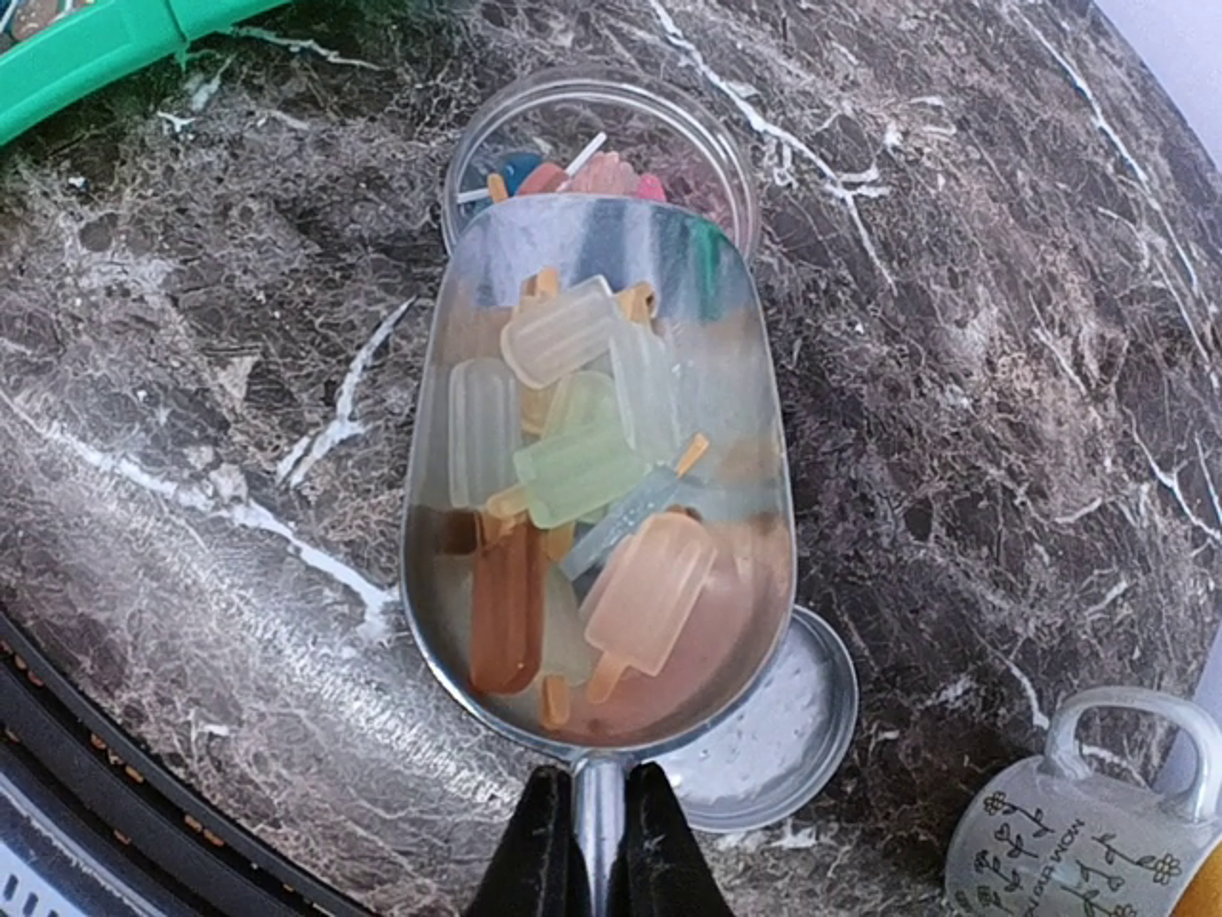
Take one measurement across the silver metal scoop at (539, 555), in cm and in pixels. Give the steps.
Real size ≈ 5.8 cm
Edges: (401, 555), (793, 555)
Apparent size = 793 − 401 = 392 px
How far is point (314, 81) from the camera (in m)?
0.20
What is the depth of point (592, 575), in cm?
9.1
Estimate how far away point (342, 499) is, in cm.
19.6
